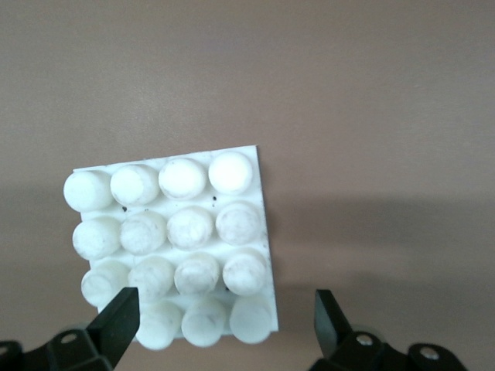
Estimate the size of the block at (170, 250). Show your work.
Real size ≈ 12.5 cm
Endpoints: (158, 159), (182, 337)
Size in the image = √((182 − 158)² + (337 − 159)²) = 180 px
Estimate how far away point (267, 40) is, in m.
0.195
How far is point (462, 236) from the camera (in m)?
0.194
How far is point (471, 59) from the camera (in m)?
0.186
